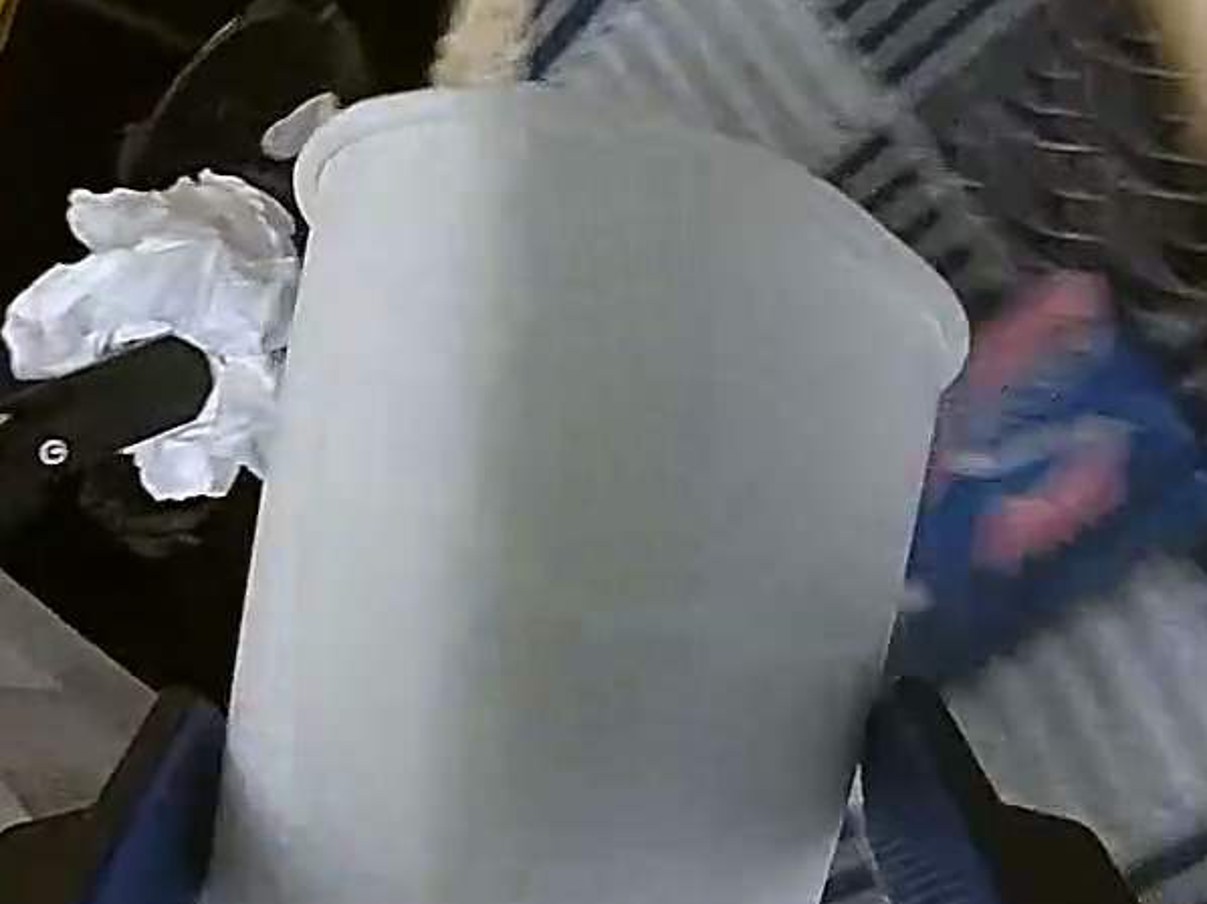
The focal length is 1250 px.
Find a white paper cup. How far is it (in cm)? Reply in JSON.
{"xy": [610, 396], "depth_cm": 9.6}
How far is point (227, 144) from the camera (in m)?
0.611
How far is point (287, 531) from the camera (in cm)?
10.7
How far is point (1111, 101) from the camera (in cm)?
21.1
